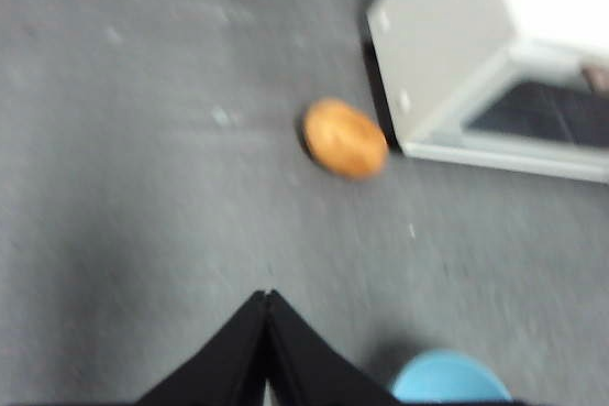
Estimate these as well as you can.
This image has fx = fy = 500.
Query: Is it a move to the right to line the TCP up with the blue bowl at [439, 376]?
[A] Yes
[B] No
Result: A
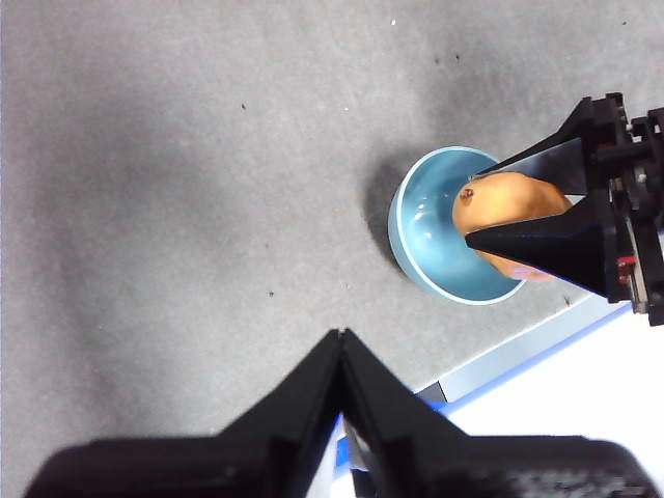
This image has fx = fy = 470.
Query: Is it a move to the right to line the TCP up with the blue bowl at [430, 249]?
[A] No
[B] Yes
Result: B
